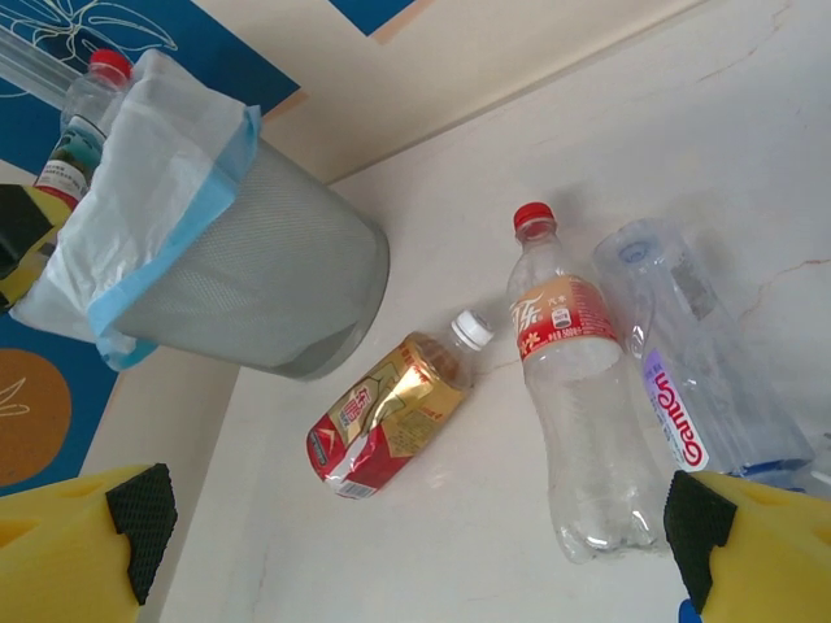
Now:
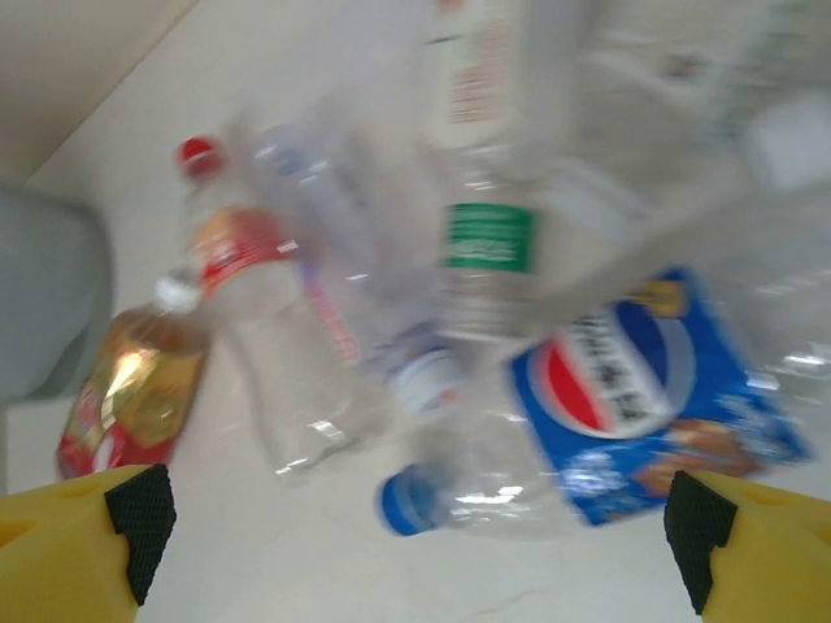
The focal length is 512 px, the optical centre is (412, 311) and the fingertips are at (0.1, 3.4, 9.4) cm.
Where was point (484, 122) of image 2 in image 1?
out of view
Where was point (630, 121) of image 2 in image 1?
out of view
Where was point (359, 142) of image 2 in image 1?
[714, 251]
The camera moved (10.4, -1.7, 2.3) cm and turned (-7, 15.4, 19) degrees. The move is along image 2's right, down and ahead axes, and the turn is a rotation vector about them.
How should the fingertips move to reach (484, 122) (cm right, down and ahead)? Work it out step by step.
Same point in image 1: out of view, so can't triangulate
Estimated depth ≈ 19.7 cm
Right of the camera = (x − centre x) × depth / focal length = (484 − 412) × 19.7 / 512 = 2.8 cm
Down from the camera = (y − centre y) × depth / focal length = (122 − 311) × 19.7 / 512 = -7.3 cm
Offset = (right, down, depth) − fingertips = (2.8, -7.3, 19.7) − (0.1, 3.4, 9.4) = (2.7, -10.7, 10.3) cm
Between the fingers? no
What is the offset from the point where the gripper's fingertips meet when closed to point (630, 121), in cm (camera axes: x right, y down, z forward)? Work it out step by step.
Same point in image 1: out of view, so can't triangulate
Estimated depth ≈ 17.2 cm
Right of the camera = (x − centre x) × depth / focal length = (630 − 412) × 17.2 / 512 = 7.3 cm
Down from the camera = (y − centre y) × depth / focal length = (121 − 311) × 17.2 / 512 = -6.4 cm
Offset = (right, down, depth) − fingertips = (7.3, -6.4, 17.2) − (0.1, 3.4, 9.4) = (7.2, -9.8, 7.8) cm
Between the fingers? no
